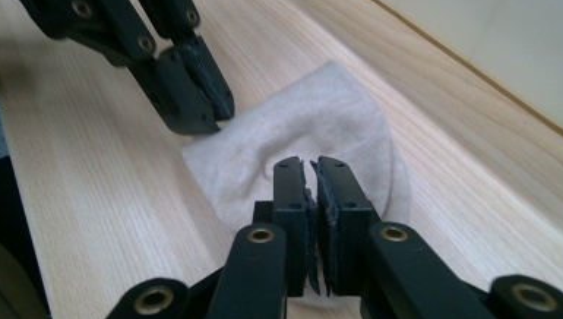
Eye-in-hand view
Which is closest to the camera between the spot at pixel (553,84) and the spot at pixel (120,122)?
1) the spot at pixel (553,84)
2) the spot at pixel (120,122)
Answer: 1) the spot at pixel (553,84)
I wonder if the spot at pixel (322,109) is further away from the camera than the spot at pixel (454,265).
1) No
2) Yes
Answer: 2) Yes
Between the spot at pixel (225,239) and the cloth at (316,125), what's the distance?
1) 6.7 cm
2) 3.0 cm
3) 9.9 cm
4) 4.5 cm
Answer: 1) 6.7 cm
